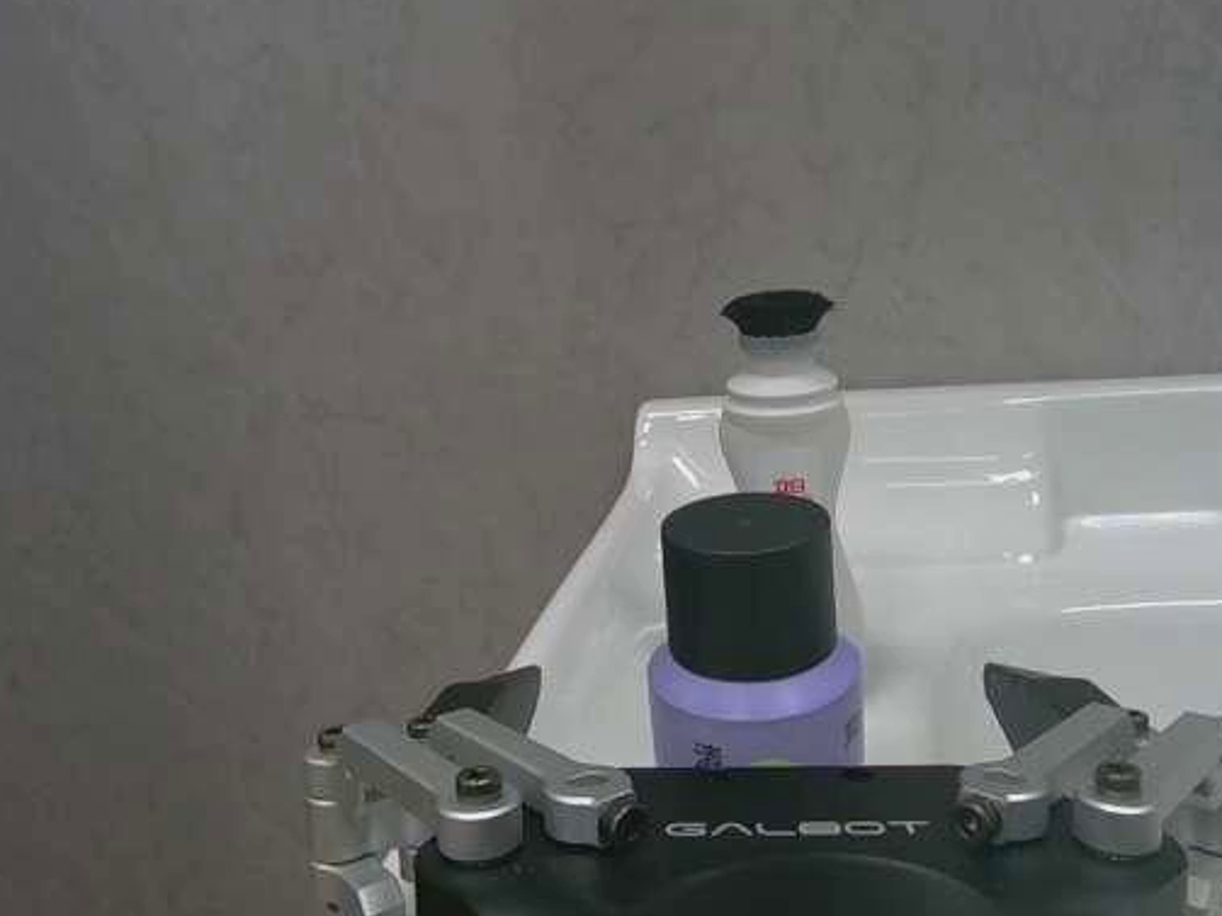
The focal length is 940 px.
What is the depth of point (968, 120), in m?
0.450
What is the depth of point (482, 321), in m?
0.503
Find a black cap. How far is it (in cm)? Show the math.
Position in the image: (751, 645)
Edge pixels: (666, 591), (831, 582)
Span in pixels = sqrt((831 - 666)^2 + (591 - 582)^2) = 165 px
Actual span: about 3.0 cm
Depth = focal length * actual span / span in pixels = 940 * 3.0 / 165 = 17.1 cm
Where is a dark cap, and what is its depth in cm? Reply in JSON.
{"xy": [778, 314], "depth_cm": 28.7}
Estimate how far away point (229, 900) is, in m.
0.653
